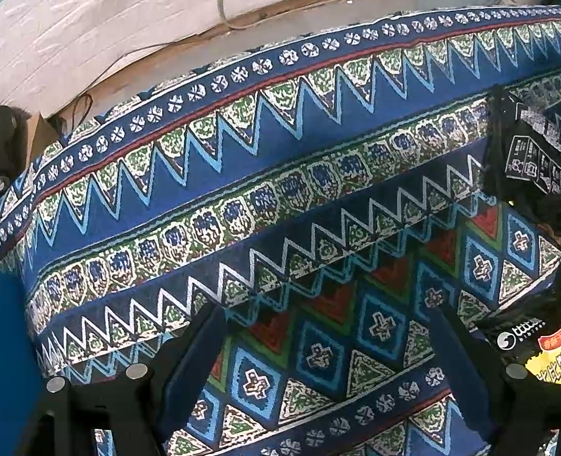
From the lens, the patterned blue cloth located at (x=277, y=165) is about 17.4 cm away.
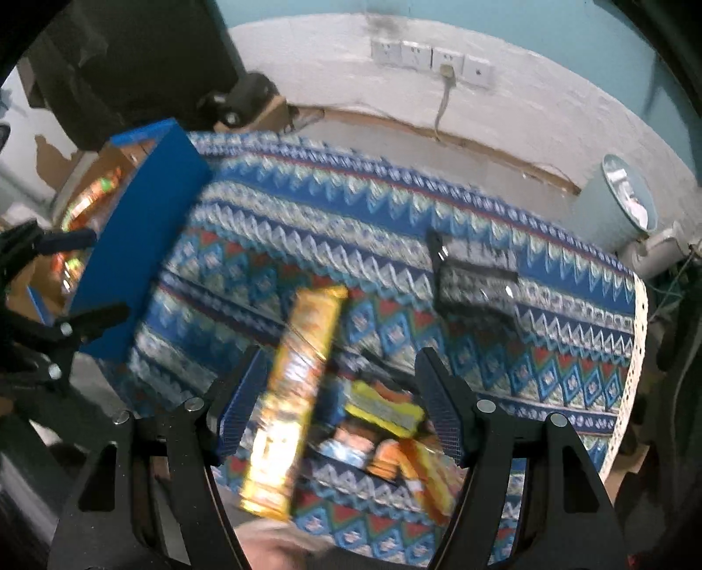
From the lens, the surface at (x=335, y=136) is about 82.8 cm away.
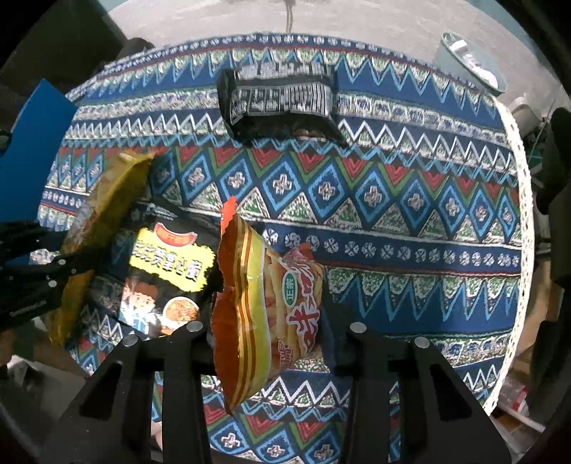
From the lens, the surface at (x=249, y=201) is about 16.7 cm away.
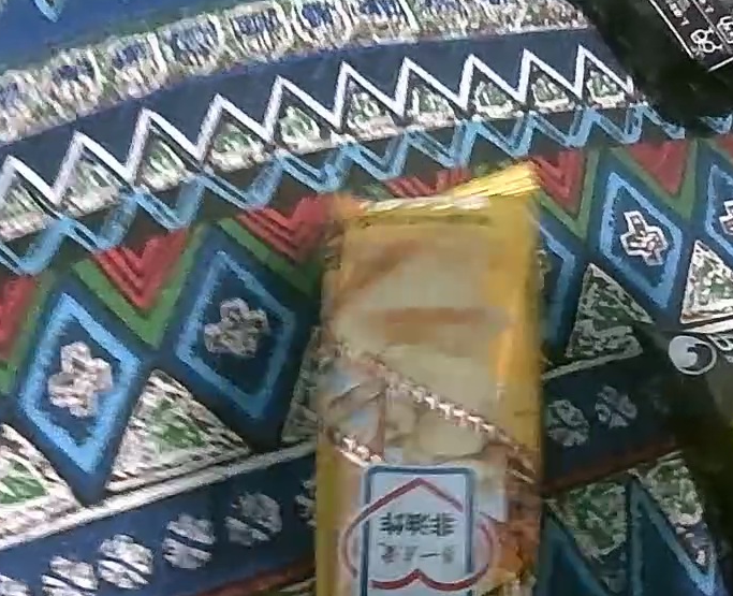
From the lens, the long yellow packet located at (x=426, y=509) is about 8.9 cm away.
